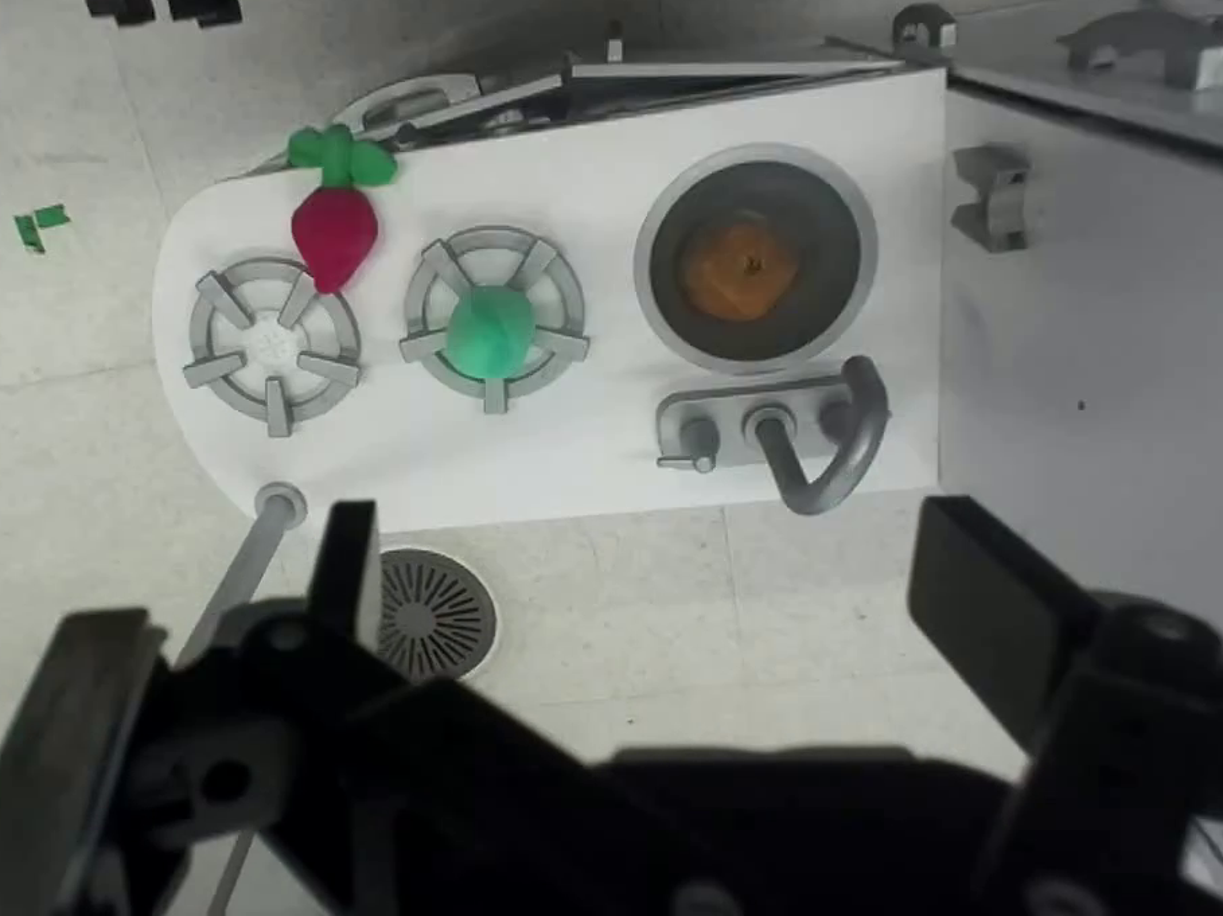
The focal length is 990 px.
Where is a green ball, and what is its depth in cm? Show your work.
Pixel: (490, 332)
Opposite edges: (474, 379), (505, 287)
Apparent span = √((505 − 474)² + (379 − 287)²) = 97 px
Real span ≈ 6.5 cm
Distance from the camera = focal length × real span / apparent span = 990 × 6.5 / 97 = 66.3 cm
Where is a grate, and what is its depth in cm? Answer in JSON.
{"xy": [436, 604], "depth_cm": 136.2}
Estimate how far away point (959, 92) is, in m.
0.603
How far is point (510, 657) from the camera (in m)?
1.399
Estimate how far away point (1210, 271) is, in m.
0.363
